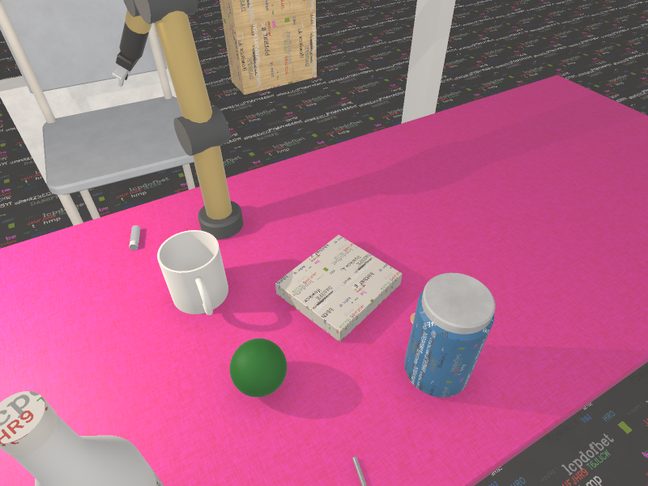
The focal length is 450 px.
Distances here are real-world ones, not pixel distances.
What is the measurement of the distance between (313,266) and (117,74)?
22.05 inches

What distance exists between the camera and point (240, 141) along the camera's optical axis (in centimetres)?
224.5

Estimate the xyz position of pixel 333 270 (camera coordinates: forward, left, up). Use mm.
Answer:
(700, -14, -43)

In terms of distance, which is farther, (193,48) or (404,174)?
(404,174)

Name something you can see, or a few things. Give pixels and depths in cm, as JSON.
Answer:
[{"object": "ball", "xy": [257, 368], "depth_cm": 53.5}, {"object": "mug", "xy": [189, 283], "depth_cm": 62.6}, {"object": "jar", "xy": [448, 333], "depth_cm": 48.6}, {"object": "box", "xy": [338, 286], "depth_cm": 67.7}]

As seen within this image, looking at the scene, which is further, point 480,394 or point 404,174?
point 404,174

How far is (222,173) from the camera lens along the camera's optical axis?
72.5 centimetres

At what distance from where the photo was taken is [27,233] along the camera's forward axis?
69.39 inches

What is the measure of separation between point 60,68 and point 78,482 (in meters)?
1.46

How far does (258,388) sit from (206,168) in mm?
349

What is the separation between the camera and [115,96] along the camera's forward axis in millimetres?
1891

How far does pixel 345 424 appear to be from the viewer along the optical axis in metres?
0.55

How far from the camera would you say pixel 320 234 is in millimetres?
799

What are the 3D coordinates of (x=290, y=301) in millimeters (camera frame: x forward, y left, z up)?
(681, 51, -89)

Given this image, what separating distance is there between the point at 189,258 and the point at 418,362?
0.38 meters

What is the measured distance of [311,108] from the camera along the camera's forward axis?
2484mm

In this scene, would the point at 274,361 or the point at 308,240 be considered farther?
the point at 308,240

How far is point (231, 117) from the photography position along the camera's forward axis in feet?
7.92
